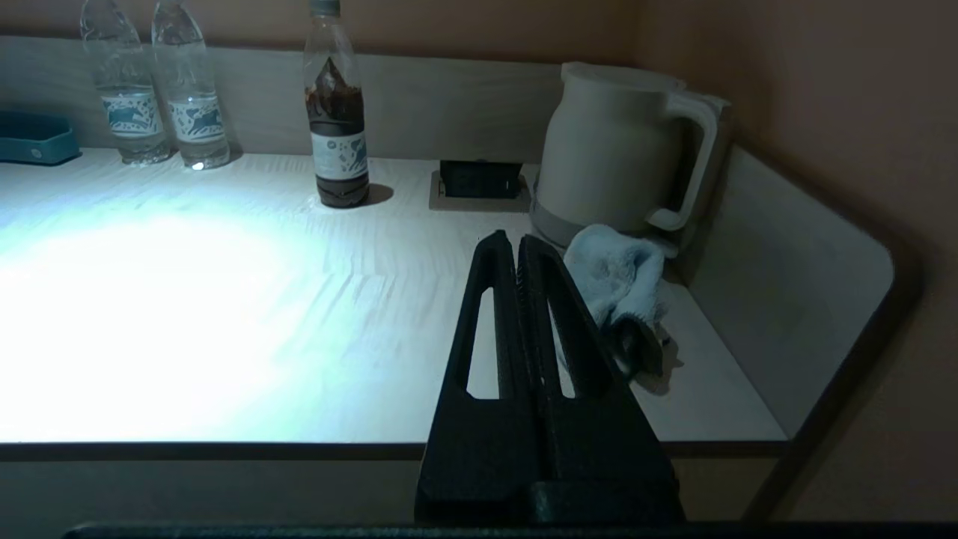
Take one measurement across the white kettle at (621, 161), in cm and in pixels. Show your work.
Physical size ≈ 16.9 cm
Endpoints: (545, 144), (710, 183)
Size in pixels = √((710 - 545)² + (183 - 144)²) = 170 px
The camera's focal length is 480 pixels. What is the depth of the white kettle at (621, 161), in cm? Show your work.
Distance from the camera = focal length × physical size / size in pixels = 480 × 16.9 / 170 = 47.7 cm
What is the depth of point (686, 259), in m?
0.485
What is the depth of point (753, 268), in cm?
38.7
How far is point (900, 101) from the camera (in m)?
0.284
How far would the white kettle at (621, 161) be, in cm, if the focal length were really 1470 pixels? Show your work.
Distance from the camera = focal length × physical size / size in pixels = 1470 × 16.9 / 170 = 146.1 cm
